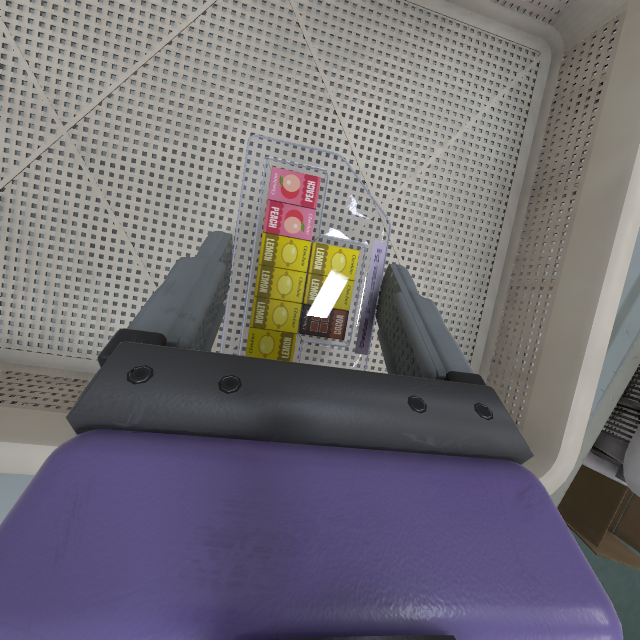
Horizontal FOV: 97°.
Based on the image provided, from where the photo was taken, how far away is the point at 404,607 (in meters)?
0.039

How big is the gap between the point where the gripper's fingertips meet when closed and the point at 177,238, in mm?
147

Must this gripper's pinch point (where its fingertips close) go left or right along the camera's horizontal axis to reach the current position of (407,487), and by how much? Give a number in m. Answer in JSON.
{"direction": "right", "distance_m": 0.022}

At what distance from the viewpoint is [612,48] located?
222 mm

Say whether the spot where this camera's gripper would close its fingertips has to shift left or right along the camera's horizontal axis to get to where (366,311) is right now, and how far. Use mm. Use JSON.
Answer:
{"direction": "right", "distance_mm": 31}

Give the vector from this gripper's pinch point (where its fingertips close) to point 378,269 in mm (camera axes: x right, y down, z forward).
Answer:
(38, -2, 2)

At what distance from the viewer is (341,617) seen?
3.7cm

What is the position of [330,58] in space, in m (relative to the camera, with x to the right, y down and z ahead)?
(0.009, -0.221, 0.239)

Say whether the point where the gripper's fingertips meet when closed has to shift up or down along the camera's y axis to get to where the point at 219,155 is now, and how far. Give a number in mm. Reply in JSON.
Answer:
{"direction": "up", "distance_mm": 111}

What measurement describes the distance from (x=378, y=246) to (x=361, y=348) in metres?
0.056

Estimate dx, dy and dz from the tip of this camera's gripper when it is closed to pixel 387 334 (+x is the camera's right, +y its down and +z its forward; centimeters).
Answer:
(3.8, 3.2, -1.4)

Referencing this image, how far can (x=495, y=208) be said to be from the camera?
0.275 metres

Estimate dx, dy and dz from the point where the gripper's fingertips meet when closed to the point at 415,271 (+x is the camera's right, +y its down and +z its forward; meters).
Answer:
(0.097, -0.021, 0.118)

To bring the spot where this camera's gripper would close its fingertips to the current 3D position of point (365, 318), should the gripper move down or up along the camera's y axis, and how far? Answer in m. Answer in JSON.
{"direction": "down", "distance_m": 0.025}

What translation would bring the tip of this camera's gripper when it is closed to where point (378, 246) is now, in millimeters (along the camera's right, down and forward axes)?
(37, -14, 1)

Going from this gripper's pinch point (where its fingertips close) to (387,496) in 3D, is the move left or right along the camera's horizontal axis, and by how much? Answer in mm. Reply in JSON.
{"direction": "right", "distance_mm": 17}

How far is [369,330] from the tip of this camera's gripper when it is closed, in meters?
0.046

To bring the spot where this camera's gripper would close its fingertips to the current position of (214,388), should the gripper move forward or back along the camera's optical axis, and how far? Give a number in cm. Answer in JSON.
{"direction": "back", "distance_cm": 9.2}
